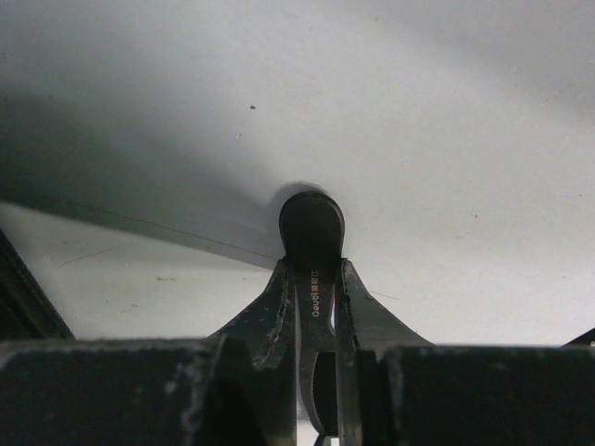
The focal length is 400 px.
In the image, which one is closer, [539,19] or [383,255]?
[539,19]

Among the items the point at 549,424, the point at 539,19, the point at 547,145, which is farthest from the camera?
the point at 547,145

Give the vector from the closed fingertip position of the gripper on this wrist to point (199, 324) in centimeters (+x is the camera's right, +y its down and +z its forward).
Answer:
(-5.3, 2.8, 3.5)

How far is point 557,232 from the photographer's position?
0.433ft

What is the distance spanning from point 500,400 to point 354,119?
0.088m

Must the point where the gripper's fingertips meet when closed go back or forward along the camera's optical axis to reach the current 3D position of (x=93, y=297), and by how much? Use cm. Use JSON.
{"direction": "forward", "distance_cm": 2.3}

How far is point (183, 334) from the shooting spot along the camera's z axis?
190mm

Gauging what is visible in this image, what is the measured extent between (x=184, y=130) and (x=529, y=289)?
141 millimetres

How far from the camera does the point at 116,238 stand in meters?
0.146

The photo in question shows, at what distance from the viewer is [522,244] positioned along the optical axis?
0.137m

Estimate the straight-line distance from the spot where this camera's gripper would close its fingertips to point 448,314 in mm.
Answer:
64

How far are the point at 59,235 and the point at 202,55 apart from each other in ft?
0.296

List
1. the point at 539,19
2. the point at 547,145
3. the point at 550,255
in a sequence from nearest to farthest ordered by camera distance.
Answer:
the point at 539,19
the point at 547,145
the point at 550,255

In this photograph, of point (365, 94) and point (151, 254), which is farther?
point (151, 254)

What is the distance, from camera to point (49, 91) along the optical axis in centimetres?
10.7

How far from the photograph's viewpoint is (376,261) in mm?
147

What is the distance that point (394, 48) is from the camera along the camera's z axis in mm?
94

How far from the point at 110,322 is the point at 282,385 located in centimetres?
14.7

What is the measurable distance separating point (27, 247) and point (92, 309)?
40 millimetres

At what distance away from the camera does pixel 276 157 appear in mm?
117

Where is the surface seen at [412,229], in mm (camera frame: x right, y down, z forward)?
(39, 2, 134)

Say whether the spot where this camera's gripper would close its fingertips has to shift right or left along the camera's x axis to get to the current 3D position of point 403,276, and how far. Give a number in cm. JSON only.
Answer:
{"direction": "right", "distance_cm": 3.2}

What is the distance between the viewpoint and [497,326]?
0.571ft

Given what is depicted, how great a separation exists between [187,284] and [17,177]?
6.7cm

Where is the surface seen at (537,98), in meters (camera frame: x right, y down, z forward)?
(0.062, -0.032, 0.099)

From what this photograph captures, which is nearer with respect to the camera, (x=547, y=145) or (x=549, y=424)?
(x=549, y=424)

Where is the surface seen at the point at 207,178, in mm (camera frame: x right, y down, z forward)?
(-27, -13, 124)
